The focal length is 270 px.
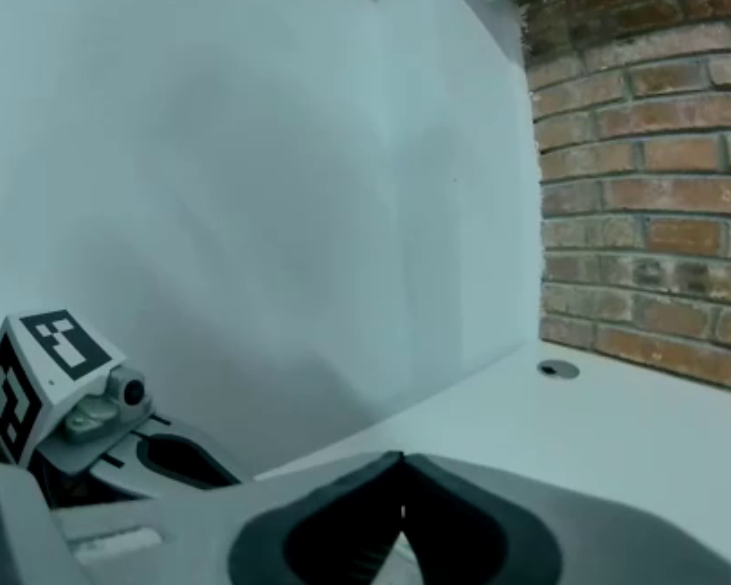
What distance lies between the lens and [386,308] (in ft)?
1.667

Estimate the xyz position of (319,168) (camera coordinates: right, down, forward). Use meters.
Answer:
(-0.077, -0.203, 0.435)

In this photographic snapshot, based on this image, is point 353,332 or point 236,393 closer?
point 236,393

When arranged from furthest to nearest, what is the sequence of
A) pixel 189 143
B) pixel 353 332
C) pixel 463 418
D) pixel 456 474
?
pixel 353 332, pixel 189 143, pixel 463 418, pixel 456 474

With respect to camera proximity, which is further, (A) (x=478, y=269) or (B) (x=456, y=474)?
(A) (x=478, y=269)

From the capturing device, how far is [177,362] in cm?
37.2

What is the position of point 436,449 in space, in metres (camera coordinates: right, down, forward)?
(0.073, 0.167, 0.254)

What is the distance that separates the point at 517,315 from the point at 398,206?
295mm

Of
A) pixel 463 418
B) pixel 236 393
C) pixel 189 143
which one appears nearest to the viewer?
pixel 463 418

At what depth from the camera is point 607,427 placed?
0.705ft

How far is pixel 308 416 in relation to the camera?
467 millimetres

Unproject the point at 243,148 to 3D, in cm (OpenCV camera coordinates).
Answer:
(-18.6, -21.9, 38.5)

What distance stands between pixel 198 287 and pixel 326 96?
36.9cm

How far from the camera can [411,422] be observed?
1.010ft

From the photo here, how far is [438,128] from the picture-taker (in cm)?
36.7

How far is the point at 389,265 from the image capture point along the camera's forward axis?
50.2cm

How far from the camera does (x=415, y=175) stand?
0.432 m

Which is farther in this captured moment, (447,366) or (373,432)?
(447,366)

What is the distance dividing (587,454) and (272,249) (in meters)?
0.488

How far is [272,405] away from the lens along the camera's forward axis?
17.24 inches

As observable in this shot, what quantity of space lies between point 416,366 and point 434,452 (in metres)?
0.278

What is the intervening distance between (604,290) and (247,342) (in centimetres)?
58.6

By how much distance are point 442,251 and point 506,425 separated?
0.874ft
